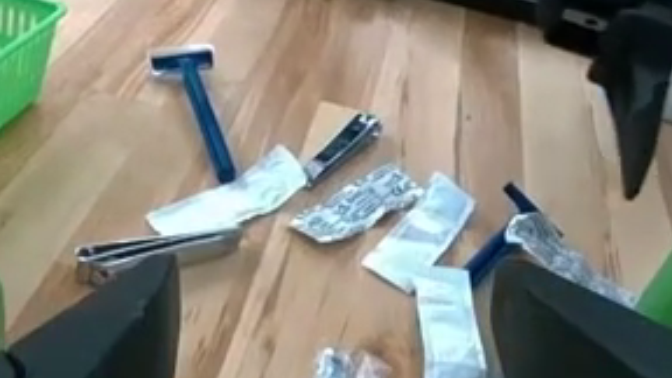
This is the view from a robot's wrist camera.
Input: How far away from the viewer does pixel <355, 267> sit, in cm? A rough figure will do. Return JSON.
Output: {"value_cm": 38}
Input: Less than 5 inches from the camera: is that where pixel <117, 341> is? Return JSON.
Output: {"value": true}
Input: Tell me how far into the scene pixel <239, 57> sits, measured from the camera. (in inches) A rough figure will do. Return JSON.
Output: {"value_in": 20}
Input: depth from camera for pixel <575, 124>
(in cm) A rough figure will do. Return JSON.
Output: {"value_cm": 54}
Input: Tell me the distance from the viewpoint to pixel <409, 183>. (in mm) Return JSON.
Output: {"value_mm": 436}
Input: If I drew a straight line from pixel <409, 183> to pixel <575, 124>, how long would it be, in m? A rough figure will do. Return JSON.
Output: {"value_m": 0.16}
